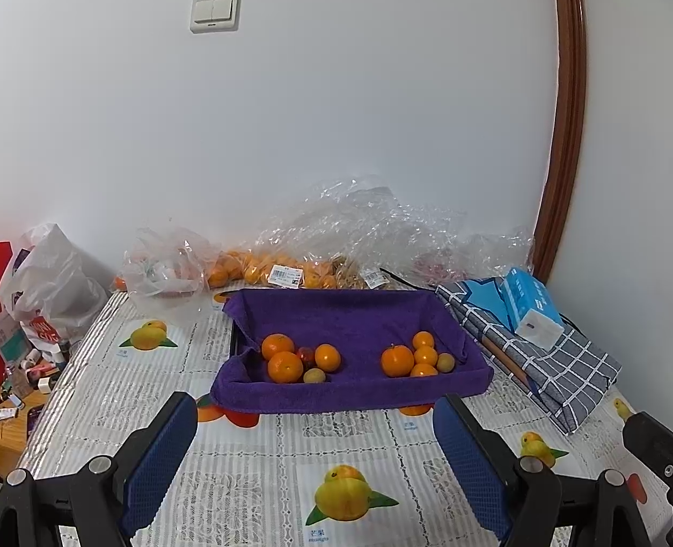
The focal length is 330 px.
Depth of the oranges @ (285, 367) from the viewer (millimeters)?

roughly 365 millimeters

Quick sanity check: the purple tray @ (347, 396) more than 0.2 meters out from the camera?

yes

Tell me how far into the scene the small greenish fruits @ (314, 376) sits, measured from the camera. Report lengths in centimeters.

roughly 37.3 centimeters

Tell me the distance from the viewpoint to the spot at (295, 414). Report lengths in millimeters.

roughly 344 millimeters

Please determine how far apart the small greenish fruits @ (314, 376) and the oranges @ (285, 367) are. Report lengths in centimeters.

roughly 3.6 centimeters

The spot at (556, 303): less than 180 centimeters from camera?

yes

